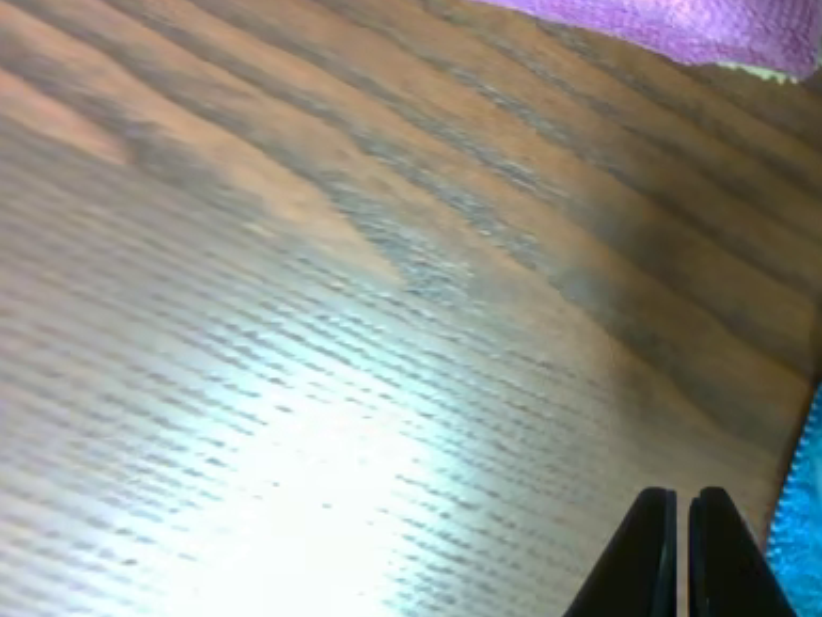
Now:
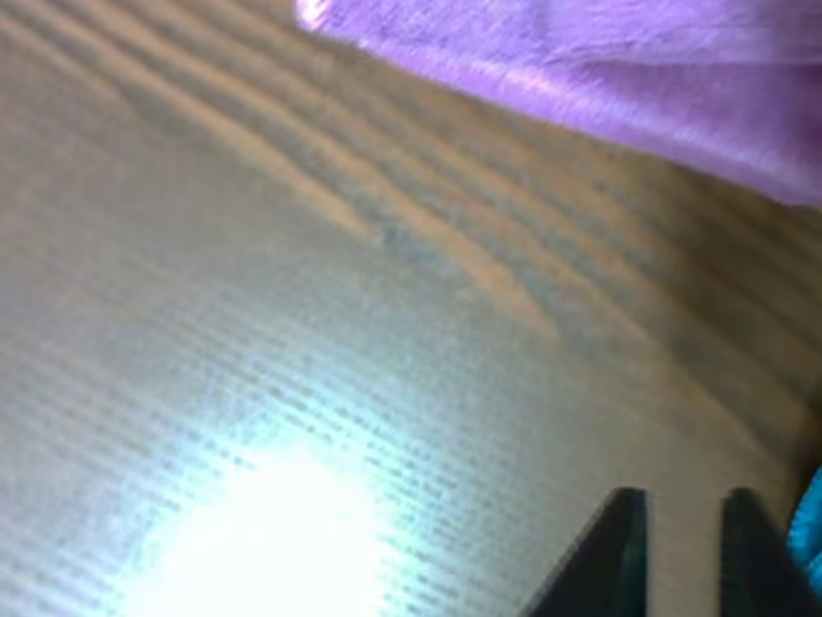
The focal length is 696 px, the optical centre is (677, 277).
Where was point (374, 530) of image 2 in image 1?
[171, 546]
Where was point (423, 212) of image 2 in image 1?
[185, 112]
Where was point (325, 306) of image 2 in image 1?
[59, 253]
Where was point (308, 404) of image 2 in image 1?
[54, 388]
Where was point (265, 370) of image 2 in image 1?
out of view
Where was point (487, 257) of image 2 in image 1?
[284, 170]
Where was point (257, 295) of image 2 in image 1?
out of view
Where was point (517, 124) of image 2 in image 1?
out of view
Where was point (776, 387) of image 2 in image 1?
[706, 325]
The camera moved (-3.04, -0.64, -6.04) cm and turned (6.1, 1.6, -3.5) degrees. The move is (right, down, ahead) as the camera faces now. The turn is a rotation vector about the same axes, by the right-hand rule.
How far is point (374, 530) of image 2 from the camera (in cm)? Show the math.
In image 1: (171, 546)
Lens distortion: small
Corrected for the turn = (171, 546) rotated by (-6.1, -1.6, 3.5) degrees = (97, 607)
Disparity in x = 97 - 374 = -277 px
Pixels from centre = 97 - 677 = -580 px
Depth = (focal length * move right - pixels from centre * move ahead) / disparity = (696 * (-3.04) - (-580) * (-6.04)) / (-277) = (-2115.84 - 3503.2) / (-277) = -5619.04 / (-277) = 20.3 cm
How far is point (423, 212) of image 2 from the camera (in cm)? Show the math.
In image 1: (185, 112)
Lens distortion: small
Corrected for the turn = (185, 112) rotated by (-6.1, -1.6, 3.5) degrees = (175, 156)
Disparity in x = 175 - 423 = -248 px
Pixels from centre = 175 - 677 = -502 px
Depth = (focal length * move right - pixels from centre * move ahead) / disparity = (696 * (-3.04) - (-502) * (-6.04)) / (-248) = (-2115.84 - 3032.08) / (-248) = -5147.92 / (-248) = 20.8 cm
